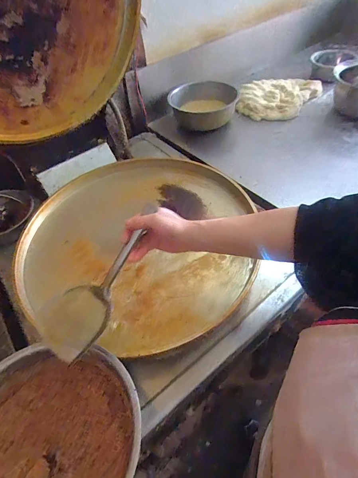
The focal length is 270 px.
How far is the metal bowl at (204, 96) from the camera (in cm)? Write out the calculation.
Edges: (167, 100), (237, 100)
Physical size ≈ 26.3 cm
Size in the image = 237 − 167 = 70 px
Depth = focal length × physical size / size in the image = 270 × 26.3 / 70 = 101.4 cm
